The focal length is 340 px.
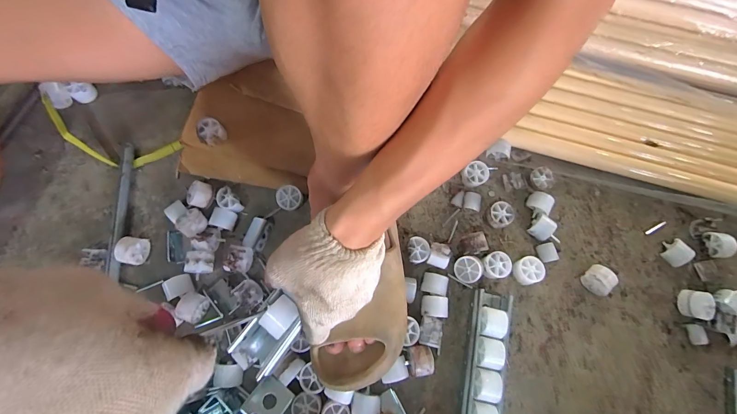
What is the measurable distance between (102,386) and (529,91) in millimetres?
264

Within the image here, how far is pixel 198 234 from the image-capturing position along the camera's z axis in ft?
1.483

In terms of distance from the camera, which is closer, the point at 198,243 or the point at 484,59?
the point at 484,59

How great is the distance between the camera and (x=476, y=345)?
411mm

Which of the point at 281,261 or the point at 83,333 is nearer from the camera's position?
the point at 83,333

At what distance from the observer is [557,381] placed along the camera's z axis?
1.414ft

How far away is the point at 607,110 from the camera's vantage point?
20.97 inches

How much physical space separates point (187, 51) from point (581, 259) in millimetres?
595

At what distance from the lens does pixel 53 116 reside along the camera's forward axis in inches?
18.58

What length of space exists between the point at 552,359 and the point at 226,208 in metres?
0.476

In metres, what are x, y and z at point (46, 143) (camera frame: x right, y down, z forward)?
(-0.482, -0.095, 0.509)

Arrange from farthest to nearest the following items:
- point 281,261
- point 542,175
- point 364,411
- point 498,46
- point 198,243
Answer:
1. point 542,175
2. point 198,243
3. point 364,411
4. point 281,261
5. point 498,46

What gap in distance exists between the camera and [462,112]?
0.228m

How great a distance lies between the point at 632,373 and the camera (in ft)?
1.423

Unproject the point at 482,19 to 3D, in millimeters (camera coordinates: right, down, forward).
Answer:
(74, -123, 222)

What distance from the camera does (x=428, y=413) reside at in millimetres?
419

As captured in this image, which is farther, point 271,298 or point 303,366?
point 303,366

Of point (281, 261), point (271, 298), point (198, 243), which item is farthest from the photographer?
point (198, 243)

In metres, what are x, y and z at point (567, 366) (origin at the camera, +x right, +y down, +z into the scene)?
(0.256, 0.205, 0.436)

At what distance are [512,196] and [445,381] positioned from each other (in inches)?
10.87

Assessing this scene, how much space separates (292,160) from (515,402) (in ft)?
1.425

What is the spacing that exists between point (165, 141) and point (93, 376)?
0.480m

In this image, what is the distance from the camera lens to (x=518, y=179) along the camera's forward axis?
1.618 ft
